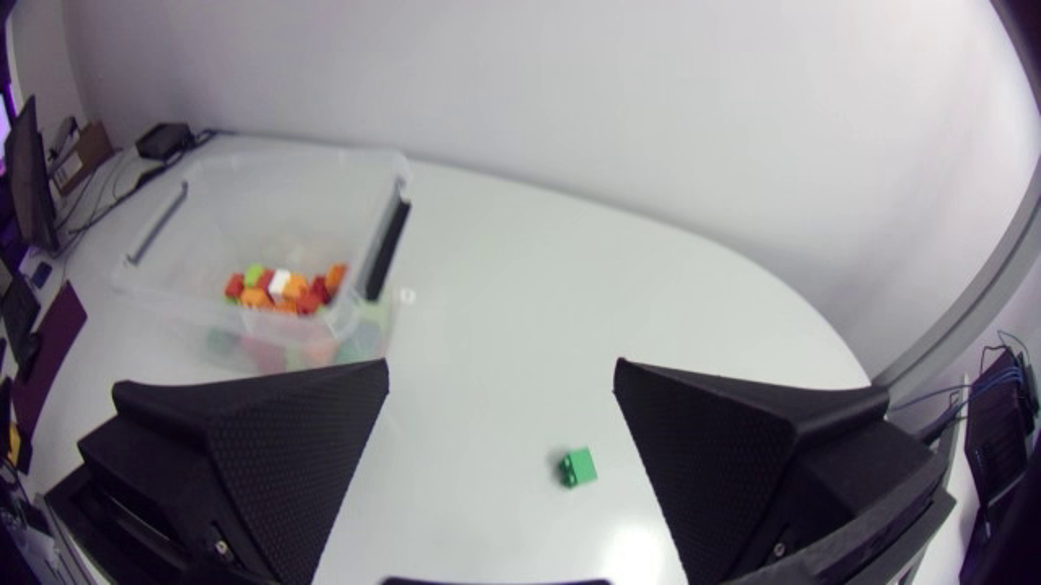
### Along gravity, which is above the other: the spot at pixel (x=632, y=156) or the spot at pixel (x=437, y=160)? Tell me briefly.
The spot at pixel (x=632, y=156) is higher.

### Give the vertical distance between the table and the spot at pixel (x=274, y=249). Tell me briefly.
It's 5.9 cm up.

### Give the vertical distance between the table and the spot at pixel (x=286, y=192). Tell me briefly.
Its height is 13.8 cm.

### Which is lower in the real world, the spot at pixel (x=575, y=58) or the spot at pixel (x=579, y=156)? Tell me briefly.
The spot at pixel (x=579, y=156) is lower.

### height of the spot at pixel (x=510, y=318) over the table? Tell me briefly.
It's 0.0 cm up.

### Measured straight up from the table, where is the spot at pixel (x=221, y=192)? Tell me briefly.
Its height is 14.3 cm.

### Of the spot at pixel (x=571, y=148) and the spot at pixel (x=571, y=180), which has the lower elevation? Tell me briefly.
The spot at pixel (x=571, y=180) is lower.

